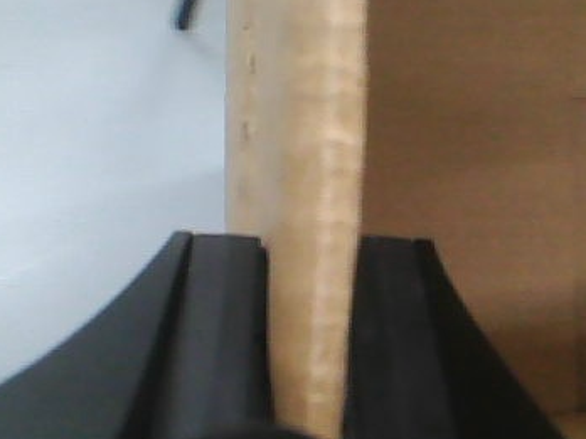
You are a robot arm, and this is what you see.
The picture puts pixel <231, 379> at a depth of 9.0 cm.
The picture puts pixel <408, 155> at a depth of 33.5 cm.
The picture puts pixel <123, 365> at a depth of 8.3 cm.
